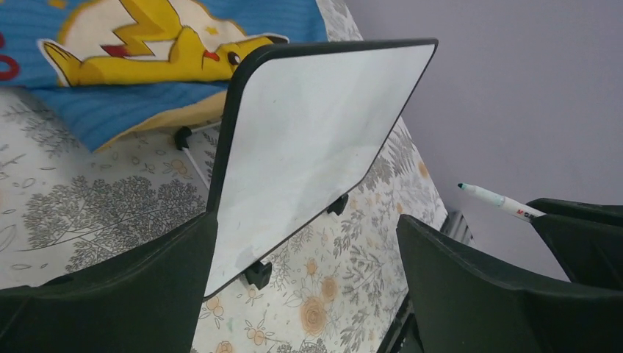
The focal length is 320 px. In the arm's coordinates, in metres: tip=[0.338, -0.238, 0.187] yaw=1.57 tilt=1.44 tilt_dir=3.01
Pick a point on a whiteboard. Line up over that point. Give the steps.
Whiteboard: pixel (314, 106)
Going straight down, the gripper lands at: (160, 277)
Gap right in the image ≈ 0.015 m
Gap up in the image ≈ 0.088 m
Image right, in the arm's axes = (cos(yaw), sin(yaw)) = (cos(1.57), sin(1.57)) = (0.001, 1.000)
Image up, in the arm's axes = (-sin(yaw), cos(yaw)) = (-1.000, 0.001)
Move = gap right · image right + gap up · image up = 0.015 · (0.001, 1.000) + 0.088 · (-1.000, 0.001) = (-0.088, 0.015) m
Goal = tip + move = (0.338, -0.238) + (-0.088, 0.015) = (0.250, -0.223) m
Distance to move = √((-0.088)² + 0.015²) = 0.089 m
Lined up already (within 0.02 m)? 0.089 ≥ 0.02, so no
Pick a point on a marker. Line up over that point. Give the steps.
Marker: pixel (522, 211)
Going straight down, the gripper lands at: (160, 277)
Gap right in the image ≈ 0.141 m
Gap up in the image ≈ 0.029 m
Image right, in the arm's axes = (cos(yaw), sin(yaw)) = (cos(1.57), sin(1.57)) = (0.001, 1.000)
Image up, in the arm's axes = (-sin(yaw), cos(yaw)) = (-1.000, 0.001)
Move = gap right · image right + gap up · image up = 0.141 · (0.001, 1.000) + 0.029 · (-1.000, 0.001) = (-0.029, 0.141) m
Goal = tip + move = (0.338, -0.238) + (-0.029, 0.141) = (0.309, -0.097) m
Distance to move = √((-0.029)² + 0.141²) = 0.144 m
Lined up already (within 0.02 m)? 0.144 ≥ 0.02, so no
